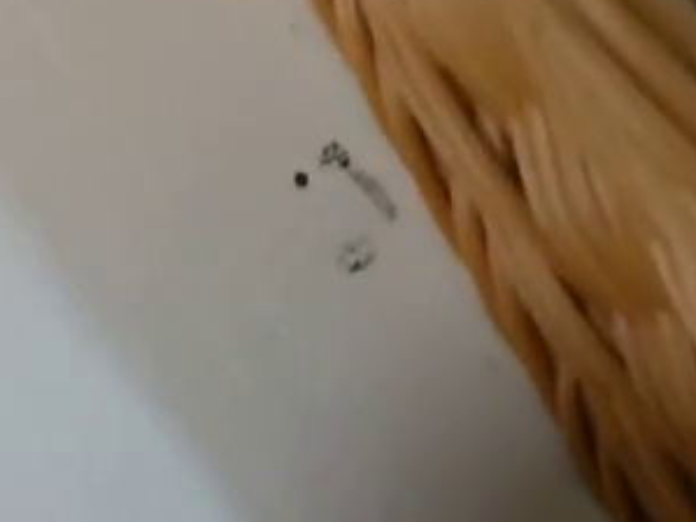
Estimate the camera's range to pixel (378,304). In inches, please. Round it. 7
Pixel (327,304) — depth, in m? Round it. 0.16
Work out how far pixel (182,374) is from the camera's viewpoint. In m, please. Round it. 0.15
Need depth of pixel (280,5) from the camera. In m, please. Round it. 0.17
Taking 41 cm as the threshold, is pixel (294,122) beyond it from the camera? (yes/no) No
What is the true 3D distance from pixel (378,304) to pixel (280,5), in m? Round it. 0.04
